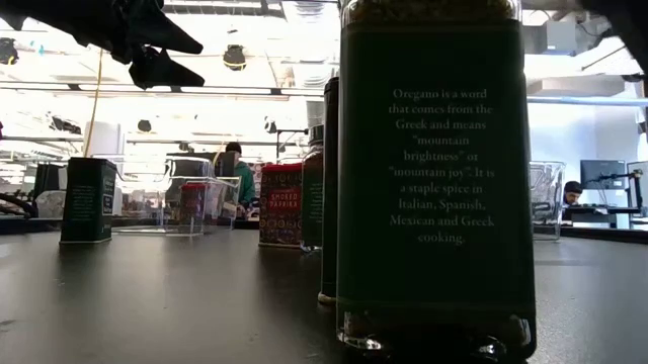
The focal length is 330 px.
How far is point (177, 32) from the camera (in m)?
0.38
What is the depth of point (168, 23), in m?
0.37
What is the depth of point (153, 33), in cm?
36.2
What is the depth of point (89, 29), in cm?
38.0
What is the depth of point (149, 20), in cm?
36.8
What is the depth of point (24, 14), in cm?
38.8
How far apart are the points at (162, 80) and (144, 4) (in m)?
0.11
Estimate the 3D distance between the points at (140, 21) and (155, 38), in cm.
2.3
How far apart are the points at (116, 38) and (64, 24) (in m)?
0.06
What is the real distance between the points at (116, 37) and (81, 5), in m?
0.04
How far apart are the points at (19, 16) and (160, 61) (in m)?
0.15
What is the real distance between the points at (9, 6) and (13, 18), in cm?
1.5
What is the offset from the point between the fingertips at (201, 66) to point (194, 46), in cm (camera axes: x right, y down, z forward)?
0.7, -0.9, -4.2
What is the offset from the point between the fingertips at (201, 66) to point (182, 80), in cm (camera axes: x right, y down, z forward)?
-3.7, 1.0, 2.7
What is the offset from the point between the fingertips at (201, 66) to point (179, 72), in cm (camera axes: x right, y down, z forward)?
-4.2, -0.2, 2.9
